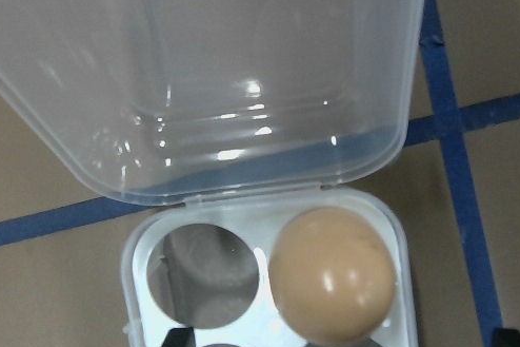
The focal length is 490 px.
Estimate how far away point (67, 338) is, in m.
0.214
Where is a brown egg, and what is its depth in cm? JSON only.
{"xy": [330, 266], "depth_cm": 15.1}
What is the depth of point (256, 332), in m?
0.182
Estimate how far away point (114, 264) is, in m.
0.209
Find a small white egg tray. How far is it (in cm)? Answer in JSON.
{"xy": [255, 218], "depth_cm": 17.8}
